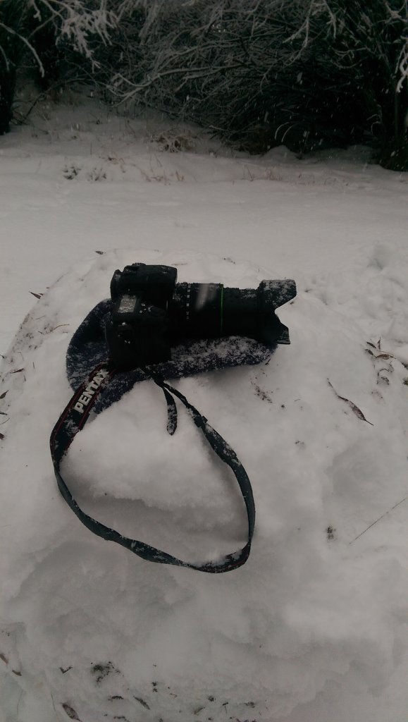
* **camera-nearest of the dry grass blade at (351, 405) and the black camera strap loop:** black camera strap loop
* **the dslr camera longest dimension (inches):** 8
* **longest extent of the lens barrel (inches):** 5
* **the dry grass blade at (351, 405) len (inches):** 3
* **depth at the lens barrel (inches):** 21
